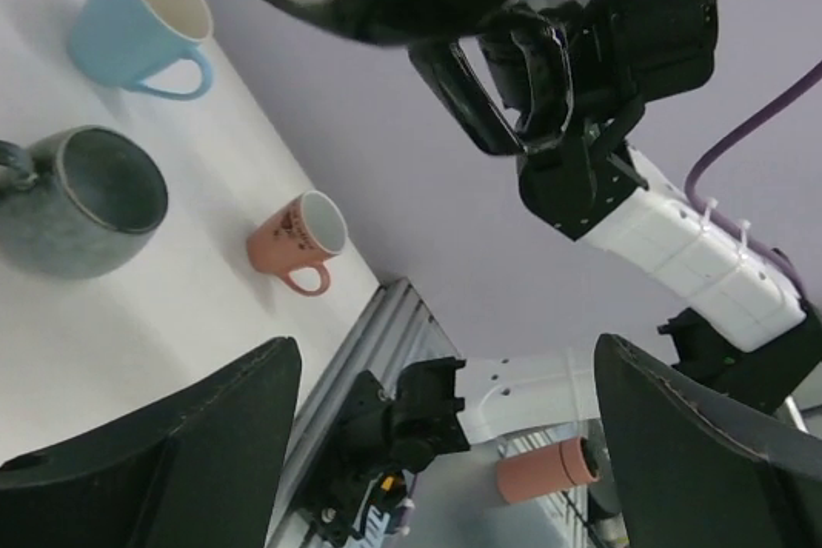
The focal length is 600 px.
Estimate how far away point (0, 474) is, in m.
0.068
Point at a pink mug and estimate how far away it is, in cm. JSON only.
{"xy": [304, 234], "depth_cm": 57.0}
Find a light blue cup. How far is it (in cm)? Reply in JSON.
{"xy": [147, 19], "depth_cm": 47.5}
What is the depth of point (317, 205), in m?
0.603
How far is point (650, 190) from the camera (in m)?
0.389
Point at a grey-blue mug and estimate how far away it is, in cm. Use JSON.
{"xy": [79, 202], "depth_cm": 36.9}
